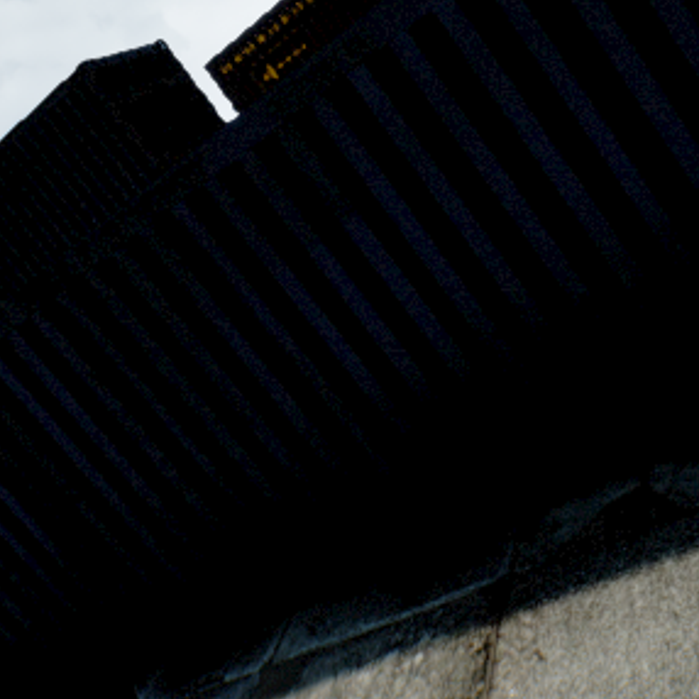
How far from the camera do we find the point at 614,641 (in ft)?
12.4

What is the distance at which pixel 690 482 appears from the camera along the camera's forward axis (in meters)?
4.25

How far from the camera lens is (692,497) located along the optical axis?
13.6ft

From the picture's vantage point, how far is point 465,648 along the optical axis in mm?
4472

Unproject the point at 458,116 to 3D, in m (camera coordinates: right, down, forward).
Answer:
(0.59, -1.27, 4.01)

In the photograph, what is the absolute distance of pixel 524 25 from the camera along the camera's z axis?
367 cm

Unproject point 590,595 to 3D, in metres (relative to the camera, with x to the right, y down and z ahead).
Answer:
(1.24, 1.19, 4.13)

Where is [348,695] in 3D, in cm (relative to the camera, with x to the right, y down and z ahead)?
(2, 191, 487)

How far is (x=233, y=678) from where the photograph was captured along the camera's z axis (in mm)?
5939

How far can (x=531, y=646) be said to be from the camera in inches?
163

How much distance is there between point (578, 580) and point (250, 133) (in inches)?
119

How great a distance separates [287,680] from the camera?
5.44 meters

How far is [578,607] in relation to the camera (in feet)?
13.5
